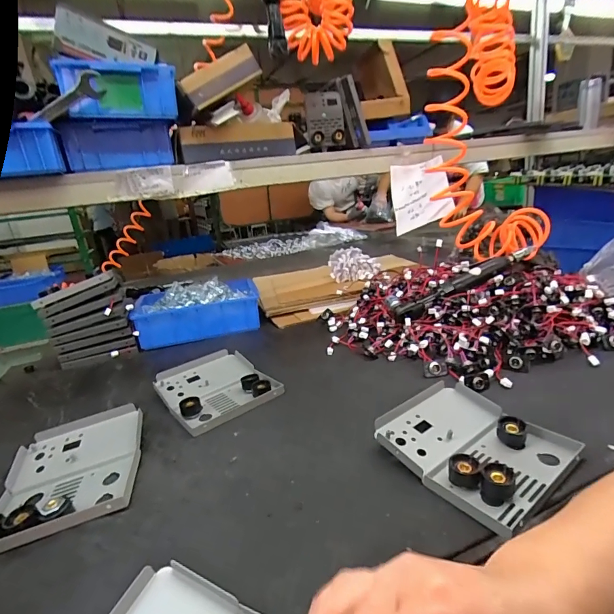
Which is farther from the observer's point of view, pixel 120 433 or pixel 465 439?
pixel 120 433

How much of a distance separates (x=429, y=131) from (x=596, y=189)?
450 millimetres

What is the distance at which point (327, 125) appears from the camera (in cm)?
96.9

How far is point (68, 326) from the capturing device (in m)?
0.838

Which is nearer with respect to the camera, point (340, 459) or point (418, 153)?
point (340, 459)

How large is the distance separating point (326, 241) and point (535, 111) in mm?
1205

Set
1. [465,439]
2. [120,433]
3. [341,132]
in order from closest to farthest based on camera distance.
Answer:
[465,439] → [120,433] → [341,132]

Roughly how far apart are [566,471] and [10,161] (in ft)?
3.247

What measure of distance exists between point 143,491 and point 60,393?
0.424 metres

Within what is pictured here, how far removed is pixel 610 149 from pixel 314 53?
4.501 ft

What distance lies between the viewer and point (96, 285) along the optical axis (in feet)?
2.782

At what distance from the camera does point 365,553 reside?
334 mm

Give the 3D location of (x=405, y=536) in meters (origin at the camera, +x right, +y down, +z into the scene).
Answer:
(0.089, 0.206, 0.347)

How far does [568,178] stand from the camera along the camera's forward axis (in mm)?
950

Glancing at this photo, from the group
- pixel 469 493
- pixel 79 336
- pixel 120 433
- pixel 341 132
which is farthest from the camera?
pixel 341 132

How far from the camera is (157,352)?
0.893 m

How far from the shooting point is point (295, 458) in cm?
45.8

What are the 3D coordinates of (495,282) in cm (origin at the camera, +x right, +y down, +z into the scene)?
(36.0, -4.6, 73.5)

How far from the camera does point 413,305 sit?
0.764 meters

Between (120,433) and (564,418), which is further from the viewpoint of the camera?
(120,433)

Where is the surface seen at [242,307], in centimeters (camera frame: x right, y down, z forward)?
(-15.6, 0.1, 92.5)

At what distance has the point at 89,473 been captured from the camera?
18.90 inches

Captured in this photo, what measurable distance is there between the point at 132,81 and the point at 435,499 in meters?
0.861
